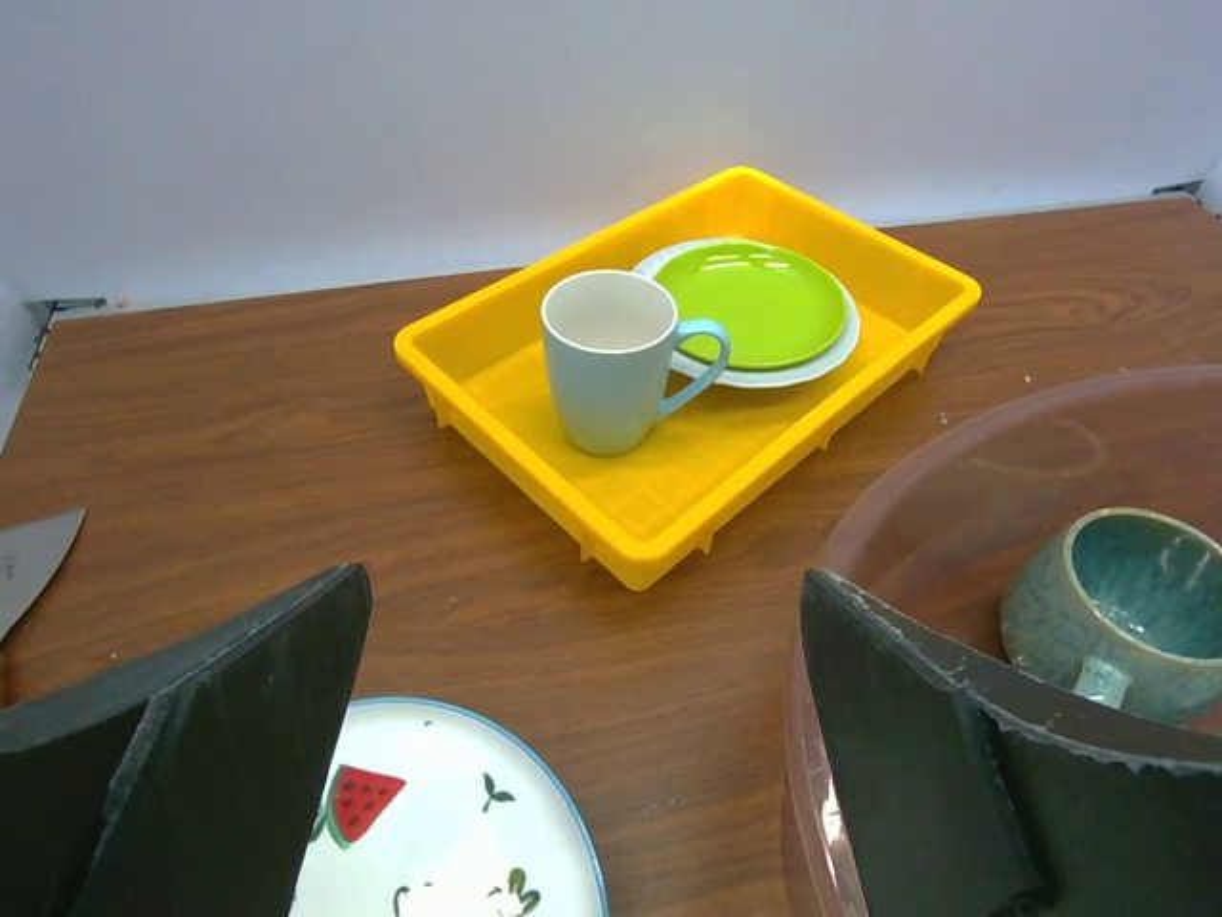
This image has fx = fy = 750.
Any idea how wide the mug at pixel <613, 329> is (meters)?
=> approximately 0.098 m
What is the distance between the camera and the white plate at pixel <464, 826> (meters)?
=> approximately 0.322 m
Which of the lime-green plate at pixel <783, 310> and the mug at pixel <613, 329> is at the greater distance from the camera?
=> the lime-green plate
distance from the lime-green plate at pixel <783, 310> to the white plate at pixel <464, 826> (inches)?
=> approximately 16.4 in
